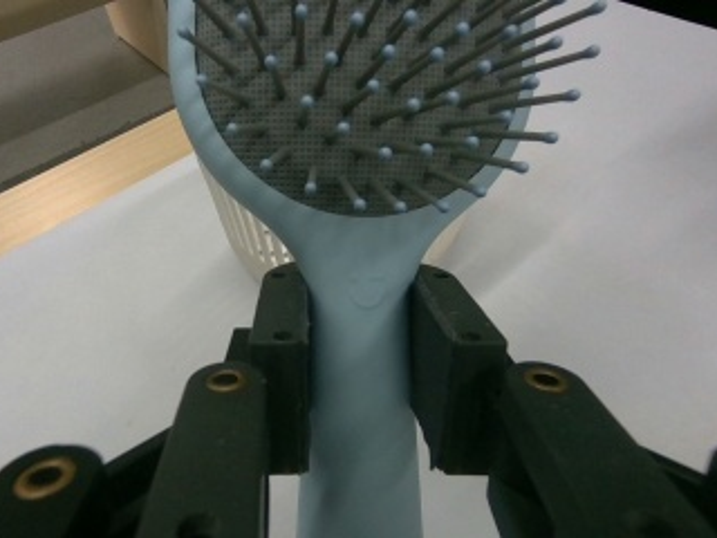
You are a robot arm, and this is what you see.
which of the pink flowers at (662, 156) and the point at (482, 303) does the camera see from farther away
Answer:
Not in this picture
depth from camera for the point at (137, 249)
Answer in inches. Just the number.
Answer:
12.0
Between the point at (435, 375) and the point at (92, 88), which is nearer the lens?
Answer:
point at (435, 375)
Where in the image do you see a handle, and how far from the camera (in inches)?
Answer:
(357, 370), 3.6 inches
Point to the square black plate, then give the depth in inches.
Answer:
Not in view
